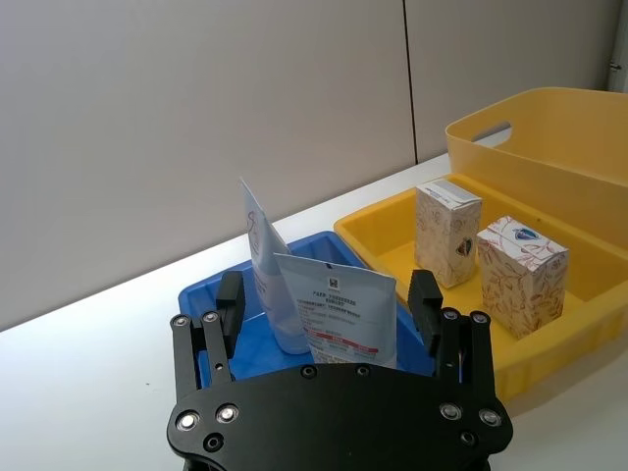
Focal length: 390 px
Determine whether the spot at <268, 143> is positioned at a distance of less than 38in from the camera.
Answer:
yes
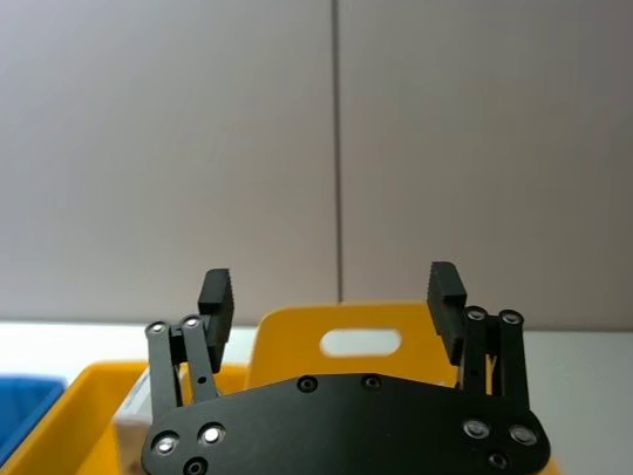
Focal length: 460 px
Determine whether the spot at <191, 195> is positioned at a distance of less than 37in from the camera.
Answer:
yes
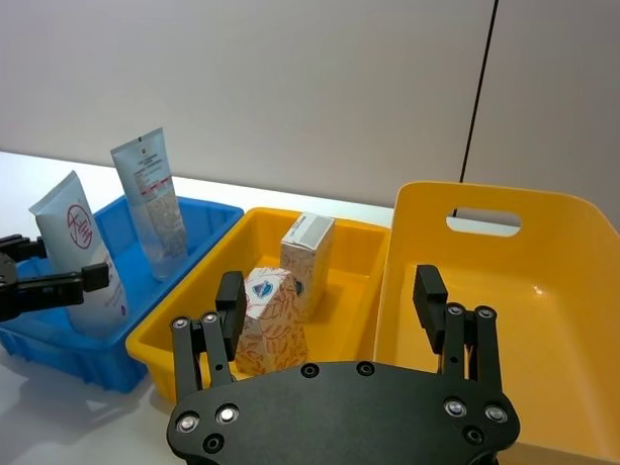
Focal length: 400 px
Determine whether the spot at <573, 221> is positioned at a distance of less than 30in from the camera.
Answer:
yes
